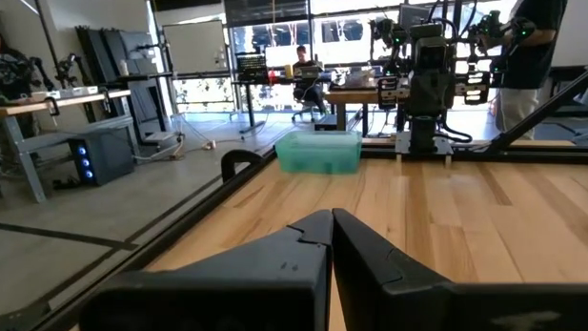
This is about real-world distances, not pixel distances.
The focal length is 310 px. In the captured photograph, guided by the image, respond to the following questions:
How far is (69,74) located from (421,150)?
13.476 ft

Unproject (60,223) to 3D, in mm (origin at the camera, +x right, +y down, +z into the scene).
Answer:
(-1857, 464, 2472)

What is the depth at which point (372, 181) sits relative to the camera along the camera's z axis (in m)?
0.619

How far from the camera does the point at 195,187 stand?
9.783ft

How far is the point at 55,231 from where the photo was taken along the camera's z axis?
235.5 cm

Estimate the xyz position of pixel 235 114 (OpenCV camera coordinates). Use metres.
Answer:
(-0.980, -0.853, 5.267)

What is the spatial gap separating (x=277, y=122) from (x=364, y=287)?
5163 mm

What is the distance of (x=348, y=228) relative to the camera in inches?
3.38

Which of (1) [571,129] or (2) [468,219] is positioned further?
(1) [571,129]

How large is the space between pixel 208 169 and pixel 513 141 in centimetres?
313.7

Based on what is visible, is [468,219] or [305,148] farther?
[305,148]

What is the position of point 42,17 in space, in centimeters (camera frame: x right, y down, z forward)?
(-280.9, -165.0, 350.9)

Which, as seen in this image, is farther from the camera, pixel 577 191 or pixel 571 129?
pixel 571 129

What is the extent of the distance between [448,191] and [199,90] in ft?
16.312

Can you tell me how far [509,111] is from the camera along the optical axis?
2111mm

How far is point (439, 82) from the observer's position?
20.51 inches

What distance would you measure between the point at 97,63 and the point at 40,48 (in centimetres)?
60.0

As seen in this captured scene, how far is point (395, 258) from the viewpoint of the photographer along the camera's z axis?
0.068 meters

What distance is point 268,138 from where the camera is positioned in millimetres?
4315

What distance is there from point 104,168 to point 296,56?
294.6cm

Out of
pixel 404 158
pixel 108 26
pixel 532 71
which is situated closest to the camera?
pixel 404 158

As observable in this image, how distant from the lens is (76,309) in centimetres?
33.1

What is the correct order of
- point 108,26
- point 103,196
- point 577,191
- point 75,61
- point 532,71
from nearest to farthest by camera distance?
point 577,191
point 532,71
point 103,196
point 75,61
point 108,26
